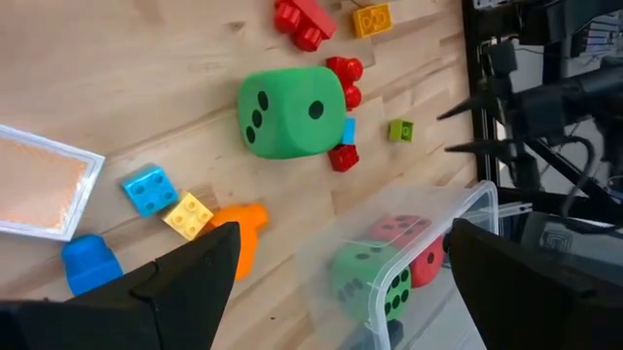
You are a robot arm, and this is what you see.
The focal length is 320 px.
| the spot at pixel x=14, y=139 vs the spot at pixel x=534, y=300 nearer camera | the spot at pixel x=534, y=300 |
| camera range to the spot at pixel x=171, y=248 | 290 mm |
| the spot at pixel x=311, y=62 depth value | 371 mm |
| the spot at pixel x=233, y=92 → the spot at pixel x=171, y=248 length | 160 mm |
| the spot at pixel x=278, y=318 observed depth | 382 mm |
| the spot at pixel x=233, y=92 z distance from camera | 313 mm |
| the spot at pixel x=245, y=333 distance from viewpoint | 354 mm |
